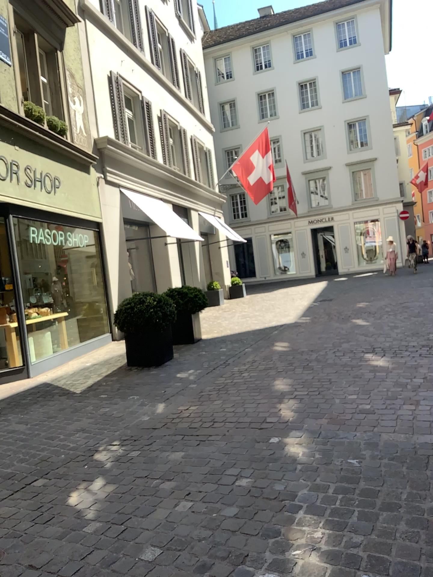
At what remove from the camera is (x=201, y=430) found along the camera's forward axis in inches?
148

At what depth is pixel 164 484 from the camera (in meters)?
2.88

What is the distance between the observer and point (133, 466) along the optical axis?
3227 mm

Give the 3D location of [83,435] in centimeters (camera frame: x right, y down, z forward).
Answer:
(-111, 123, 400)

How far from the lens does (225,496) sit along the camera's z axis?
263 cm

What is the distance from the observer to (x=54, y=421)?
4410 millimetres

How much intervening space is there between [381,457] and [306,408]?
1122 millimetres

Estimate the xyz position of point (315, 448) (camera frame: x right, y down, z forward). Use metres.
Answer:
(0.64, 1.05, 3.12)

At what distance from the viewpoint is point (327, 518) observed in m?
2.29

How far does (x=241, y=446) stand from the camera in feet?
10.9

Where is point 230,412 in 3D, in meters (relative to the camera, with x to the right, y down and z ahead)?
(0.11, 1.08, 4.14)

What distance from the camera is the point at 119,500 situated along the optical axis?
108 inches

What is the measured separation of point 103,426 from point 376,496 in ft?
8.19

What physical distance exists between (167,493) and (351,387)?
2.24 metres

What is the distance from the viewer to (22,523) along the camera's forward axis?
105 inches
